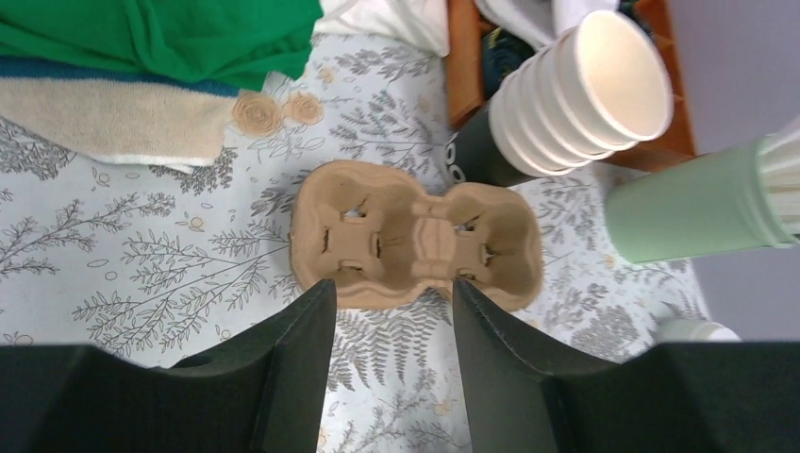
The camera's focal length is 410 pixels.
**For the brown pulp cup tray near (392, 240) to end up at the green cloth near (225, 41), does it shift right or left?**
left

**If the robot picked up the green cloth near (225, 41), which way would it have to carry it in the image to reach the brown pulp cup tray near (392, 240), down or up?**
down

